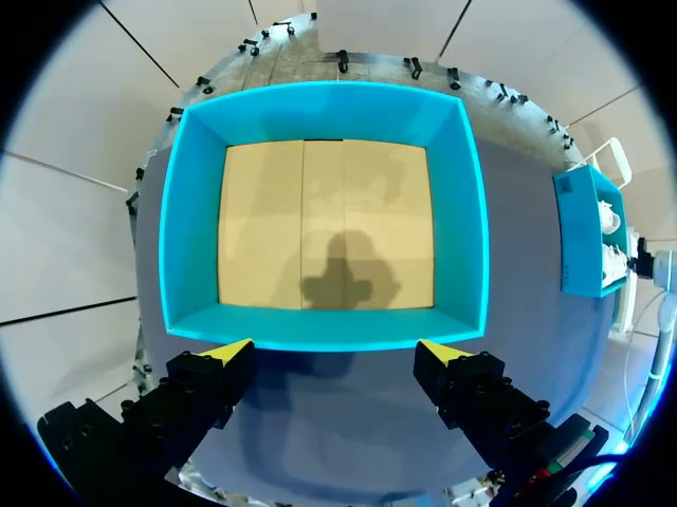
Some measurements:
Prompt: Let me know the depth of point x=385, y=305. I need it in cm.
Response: 33.9 cm.

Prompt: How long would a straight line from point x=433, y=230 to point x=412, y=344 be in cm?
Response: 20.7 cm.

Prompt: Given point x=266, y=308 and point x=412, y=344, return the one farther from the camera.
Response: Point x=266, y=308.

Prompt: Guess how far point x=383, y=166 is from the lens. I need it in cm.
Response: 33.9 cm.

